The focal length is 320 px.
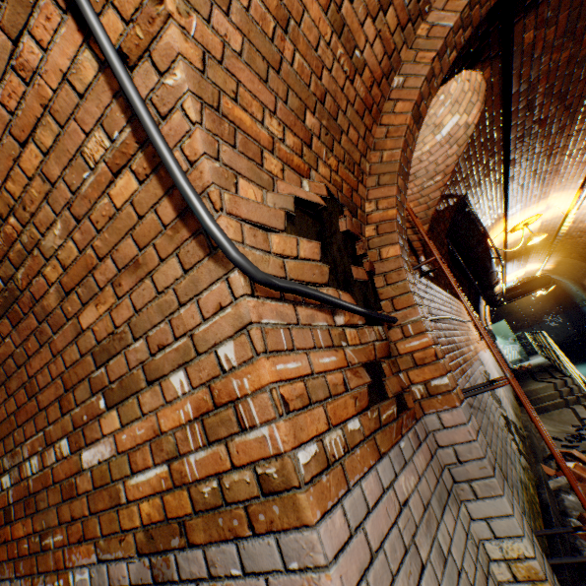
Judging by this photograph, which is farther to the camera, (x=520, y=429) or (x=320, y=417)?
(x=520, y=429)

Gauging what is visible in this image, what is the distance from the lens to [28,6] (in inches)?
40.6

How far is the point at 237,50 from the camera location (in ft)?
3.81

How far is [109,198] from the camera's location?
1.22 meters

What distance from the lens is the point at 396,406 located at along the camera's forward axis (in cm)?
148

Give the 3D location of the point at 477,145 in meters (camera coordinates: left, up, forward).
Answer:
(-2.35, 1.89, 4.00)

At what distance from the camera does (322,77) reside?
1.65m

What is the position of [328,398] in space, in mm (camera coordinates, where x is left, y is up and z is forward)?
(-128, -379, 1146)

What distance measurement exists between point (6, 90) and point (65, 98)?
0.27m

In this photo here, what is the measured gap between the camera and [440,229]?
4.58 metres

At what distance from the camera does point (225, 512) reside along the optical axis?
998 mm

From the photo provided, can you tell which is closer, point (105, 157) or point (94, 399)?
point (105, 157)

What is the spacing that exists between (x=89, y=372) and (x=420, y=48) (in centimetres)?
283

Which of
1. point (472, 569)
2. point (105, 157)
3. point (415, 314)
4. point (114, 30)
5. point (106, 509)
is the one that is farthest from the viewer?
point (415, 314)

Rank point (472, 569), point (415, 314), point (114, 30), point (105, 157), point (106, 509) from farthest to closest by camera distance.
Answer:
1. point (415, 314)
2. point (472, 569)
3. point (106, 509)
4. point (105, 157)
5. point (114, 30)

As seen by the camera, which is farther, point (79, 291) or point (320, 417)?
point (79, 291)

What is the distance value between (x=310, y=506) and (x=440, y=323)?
3.66 metres

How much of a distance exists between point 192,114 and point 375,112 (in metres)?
1.66

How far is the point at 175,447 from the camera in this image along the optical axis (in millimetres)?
1133

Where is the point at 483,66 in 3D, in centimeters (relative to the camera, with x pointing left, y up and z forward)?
(-179, 214, 294)

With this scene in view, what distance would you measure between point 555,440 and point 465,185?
543 centimetres

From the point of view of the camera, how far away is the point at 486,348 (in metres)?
8.89

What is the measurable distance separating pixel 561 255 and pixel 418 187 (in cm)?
1184
